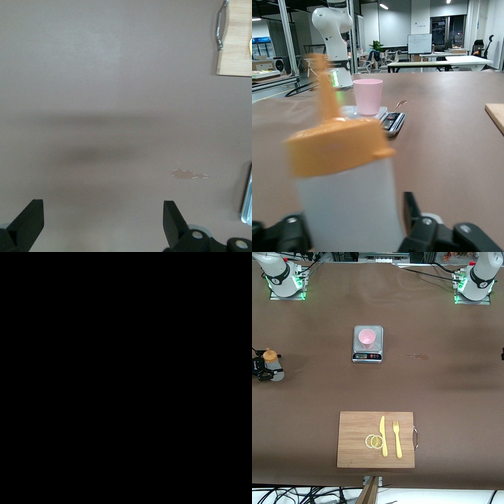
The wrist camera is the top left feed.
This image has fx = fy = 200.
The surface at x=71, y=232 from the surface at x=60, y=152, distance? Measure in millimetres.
248 millimetres
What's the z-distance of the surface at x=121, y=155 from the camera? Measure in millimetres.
549 millimetres
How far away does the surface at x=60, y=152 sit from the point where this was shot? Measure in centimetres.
52.4 centimetres
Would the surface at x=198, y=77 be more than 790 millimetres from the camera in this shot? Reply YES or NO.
NO
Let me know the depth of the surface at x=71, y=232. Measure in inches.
23.0 inches
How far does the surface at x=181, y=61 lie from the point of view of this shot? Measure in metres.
0.513 metres
